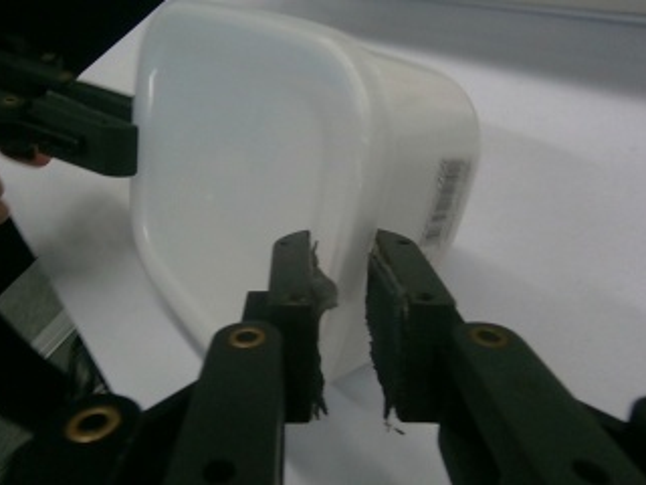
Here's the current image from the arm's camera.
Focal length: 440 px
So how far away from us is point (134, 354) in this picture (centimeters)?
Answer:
22.3 cm
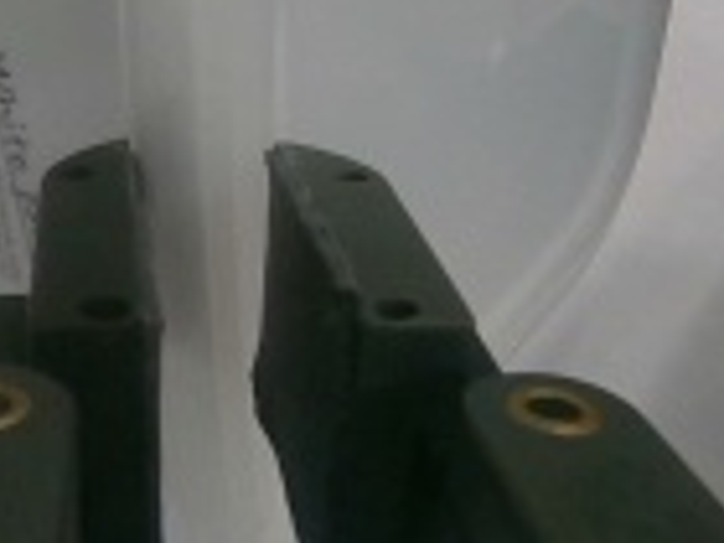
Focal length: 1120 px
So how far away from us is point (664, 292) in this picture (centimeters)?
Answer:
32.4 cm
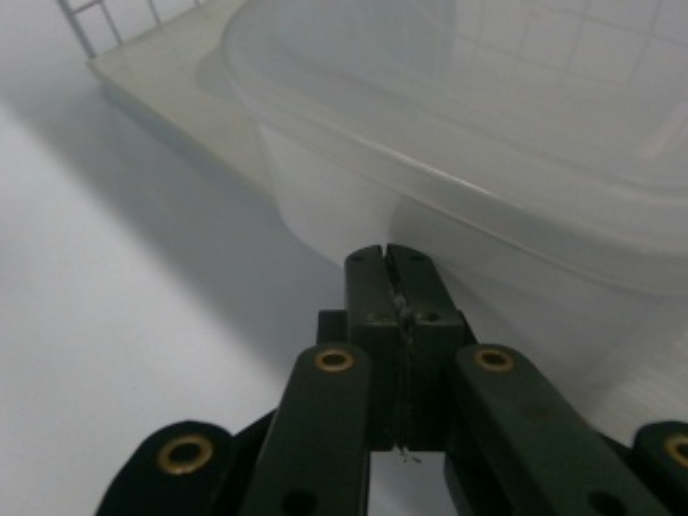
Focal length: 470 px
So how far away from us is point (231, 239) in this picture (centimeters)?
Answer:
17.7 cm
